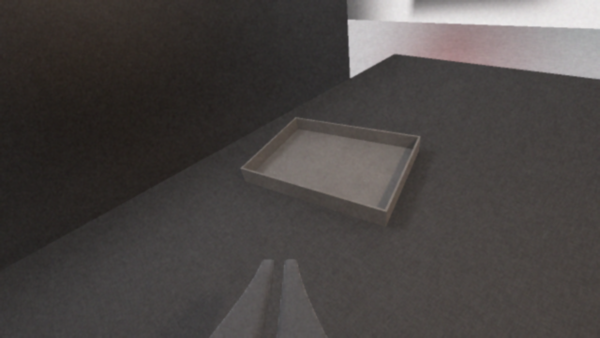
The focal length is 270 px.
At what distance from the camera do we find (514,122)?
0.40 metres

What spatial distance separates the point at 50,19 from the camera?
0.39m

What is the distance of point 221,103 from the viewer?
2.007 ft

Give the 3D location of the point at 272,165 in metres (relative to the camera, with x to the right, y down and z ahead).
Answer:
(-0.041, -0.005, 0.404)

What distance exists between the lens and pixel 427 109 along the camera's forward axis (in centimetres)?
46.2

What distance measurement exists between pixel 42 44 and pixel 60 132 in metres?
0.13

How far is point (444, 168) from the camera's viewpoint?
345 millimetres

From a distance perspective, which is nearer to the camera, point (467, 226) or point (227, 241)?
point (467, 226)

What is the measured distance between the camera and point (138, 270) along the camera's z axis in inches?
11.73

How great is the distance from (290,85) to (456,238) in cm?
56.8

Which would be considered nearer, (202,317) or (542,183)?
(202,317)

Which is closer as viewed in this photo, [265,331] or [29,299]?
[265,331]

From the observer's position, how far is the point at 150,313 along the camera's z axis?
25.8 cm

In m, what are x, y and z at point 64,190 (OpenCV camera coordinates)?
(-0.417, 0.037, 0.478)

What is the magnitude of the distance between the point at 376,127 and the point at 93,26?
47.4 centimetres

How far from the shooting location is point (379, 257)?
0.26 meters

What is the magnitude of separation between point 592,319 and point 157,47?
645 millimetres

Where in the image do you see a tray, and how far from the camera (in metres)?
[337,167], 0.376 metres
